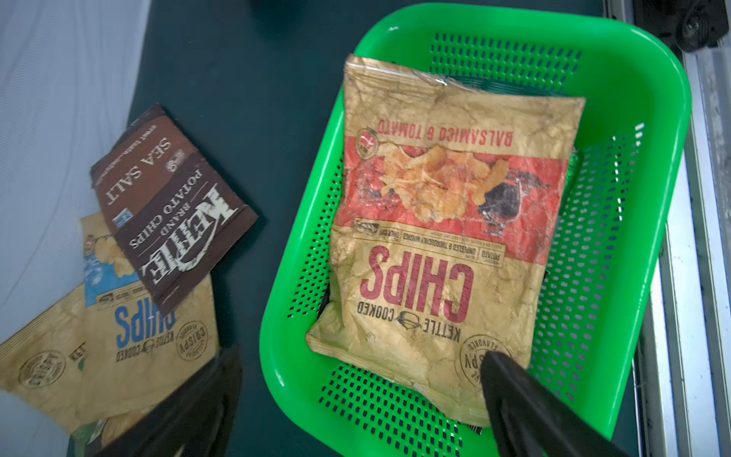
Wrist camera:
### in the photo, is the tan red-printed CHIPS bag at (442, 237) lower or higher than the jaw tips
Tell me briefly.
In the photo, the tan red-printed CHIPS bag at (442, 237) appears higher than the jaw tips.

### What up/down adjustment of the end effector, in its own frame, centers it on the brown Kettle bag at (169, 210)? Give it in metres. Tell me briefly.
Shift 0.054 metres down.

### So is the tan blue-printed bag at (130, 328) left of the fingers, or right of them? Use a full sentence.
With the gripper as reference, the tan blue-printed bag at (130, 328) sits to the left.

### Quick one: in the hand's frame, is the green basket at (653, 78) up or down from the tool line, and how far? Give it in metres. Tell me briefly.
The gripper should go 0.092 metres up.

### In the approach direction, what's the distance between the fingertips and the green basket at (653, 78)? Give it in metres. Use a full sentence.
The green basket at (653, 78) lies ahead of the gripper tips, along the gripper axis, by 0.155 metres.

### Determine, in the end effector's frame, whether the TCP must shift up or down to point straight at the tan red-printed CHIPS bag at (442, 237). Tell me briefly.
It's down in the gripper's frame.

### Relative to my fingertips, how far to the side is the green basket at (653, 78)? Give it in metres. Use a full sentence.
Seen from the wrist camera, the green basket at (653, 78) is offset from the fingertips by 0.220 metres right.

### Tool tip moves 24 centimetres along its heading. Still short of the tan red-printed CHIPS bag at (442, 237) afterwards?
no

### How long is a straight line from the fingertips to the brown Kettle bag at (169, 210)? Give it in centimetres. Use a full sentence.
From the end effector fingertips to the brown Kettle bag at (169, 210) it is 36.6 centimetres.

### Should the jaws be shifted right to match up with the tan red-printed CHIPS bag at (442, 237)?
yes

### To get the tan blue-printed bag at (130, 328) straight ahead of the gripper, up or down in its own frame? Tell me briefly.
Move down.

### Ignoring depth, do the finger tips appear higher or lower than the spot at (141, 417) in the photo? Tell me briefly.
In the photo, the finger tips appear higher than the spot at (141, 417).

